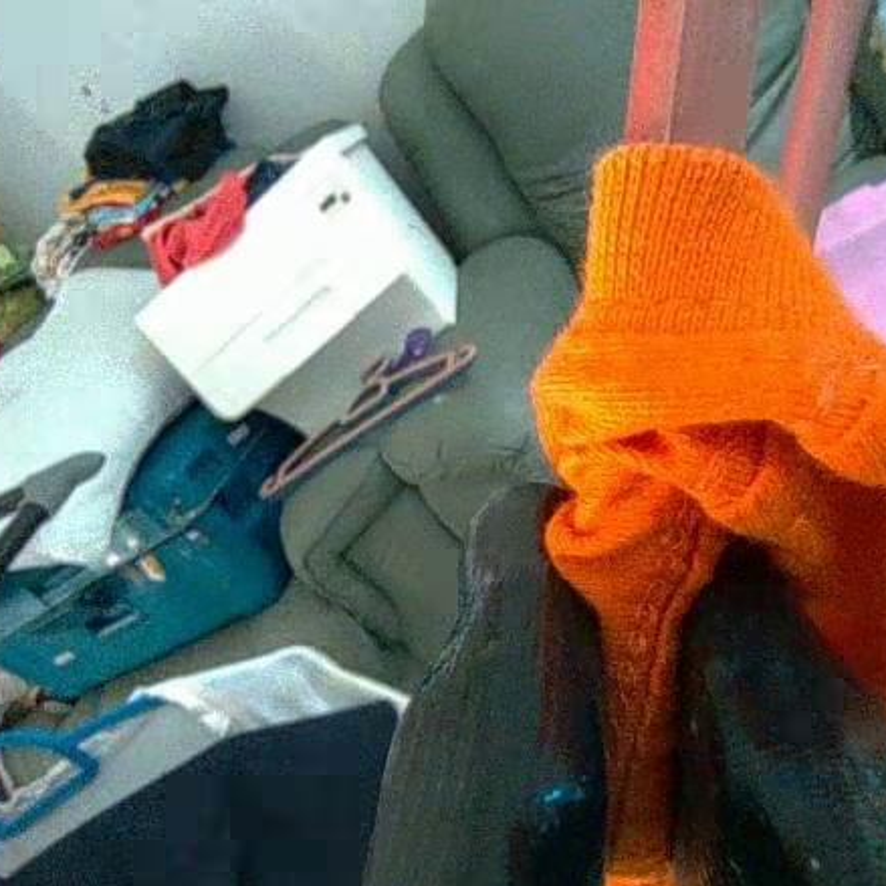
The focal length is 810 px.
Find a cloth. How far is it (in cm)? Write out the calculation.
Pixel: (204, 227)
Opposite edges: (152, 263), (247, 197)
Size in pixels = sqrt((247 - 152)^2 + (263 - 197)^2) = 116 px
Physical size: about 16.3 cm
Depth = focal length * physical size / size in pixels = 810 * 16.3 / 116 = 113.8 cm
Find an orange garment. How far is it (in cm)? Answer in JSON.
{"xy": [717, 398], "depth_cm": 6.3}
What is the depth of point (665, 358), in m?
0.07
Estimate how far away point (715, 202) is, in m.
0.07
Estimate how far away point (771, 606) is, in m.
0.07
